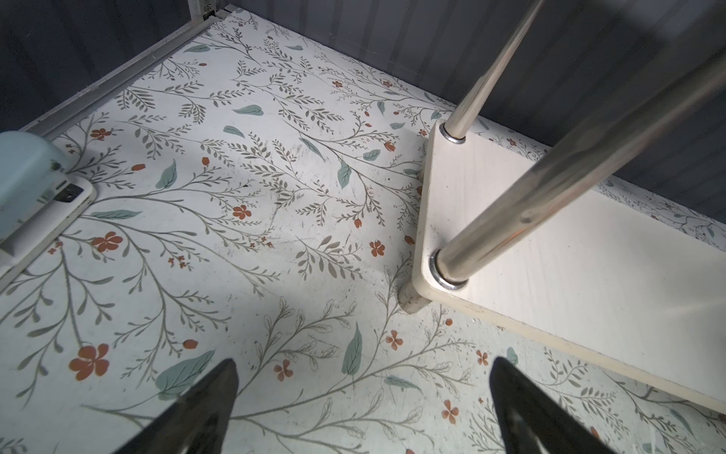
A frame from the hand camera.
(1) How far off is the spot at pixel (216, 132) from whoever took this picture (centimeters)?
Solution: About 26.3 cm
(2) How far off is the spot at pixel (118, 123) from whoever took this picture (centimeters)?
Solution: About 23.4 cm
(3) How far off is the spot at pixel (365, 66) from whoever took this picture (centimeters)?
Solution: About 43.1 cm
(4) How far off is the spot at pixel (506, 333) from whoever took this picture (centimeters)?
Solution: About 24.5 cm
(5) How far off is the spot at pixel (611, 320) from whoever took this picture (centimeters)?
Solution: About 20.3 cm
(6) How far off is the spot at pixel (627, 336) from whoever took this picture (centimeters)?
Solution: About 19.9 cm
